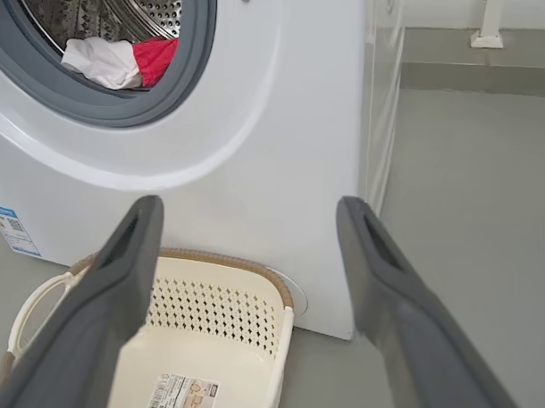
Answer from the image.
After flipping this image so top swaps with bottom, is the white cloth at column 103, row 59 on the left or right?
left
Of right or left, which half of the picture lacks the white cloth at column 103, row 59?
right
